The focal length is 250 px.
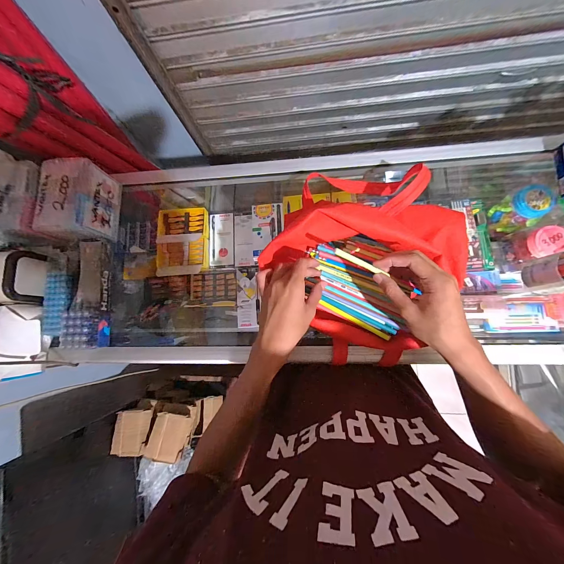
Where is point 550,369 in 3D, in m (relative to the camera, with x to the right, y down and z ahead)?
(1.131, 0.370, 1.063)

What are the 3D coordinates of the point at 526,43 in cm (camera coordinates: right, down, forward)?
(57.9, -56.4, 59.8)

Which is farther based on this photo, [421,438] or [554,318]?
[554,318]

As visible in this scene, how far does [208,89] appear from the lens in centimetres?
70.3

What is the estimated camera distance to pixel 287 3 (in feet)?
1.70

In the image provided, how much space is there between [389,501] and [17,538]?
628mm

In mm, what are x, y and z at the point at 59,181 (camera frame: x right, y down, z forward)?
(-369, -167, 419)

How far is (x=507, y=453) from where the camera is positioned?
300 millimetres

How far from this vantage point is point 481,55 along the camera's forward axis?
620 mm

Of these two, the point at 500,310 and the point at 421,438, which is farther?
the point at 500,310

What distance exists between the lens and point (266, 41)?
1.903 feet

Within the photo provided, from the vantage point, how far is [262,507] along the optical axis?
0.21 meters

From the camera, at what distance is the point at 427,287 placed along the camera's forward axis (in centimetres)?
29.6

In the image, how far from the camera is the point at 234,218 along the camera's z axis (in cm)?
68.1

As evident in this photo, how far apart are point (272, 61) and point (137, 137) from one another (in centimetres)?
58.0

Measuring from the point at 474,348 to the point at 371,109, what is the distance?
0.77 meters

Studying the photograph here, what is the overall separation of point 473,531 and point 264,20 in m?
0.84

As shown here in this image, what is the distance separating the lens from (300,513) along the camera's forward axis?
0.20 meters

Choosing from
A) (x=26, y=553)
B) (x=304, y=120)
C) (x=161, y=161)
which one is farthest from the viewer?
(x=161, y=161)

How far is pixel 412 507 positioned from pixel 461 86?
3.166 feet

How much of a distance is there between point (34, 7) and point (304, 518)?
3.426 ft

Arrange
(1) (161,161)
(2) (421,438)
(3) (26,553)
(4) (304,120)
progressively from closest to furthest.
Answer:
(2) (421,438)
(3) (26,553)
(4) (304,120)
(1) (161,161)

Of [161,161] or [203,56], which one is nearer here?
[203,56]
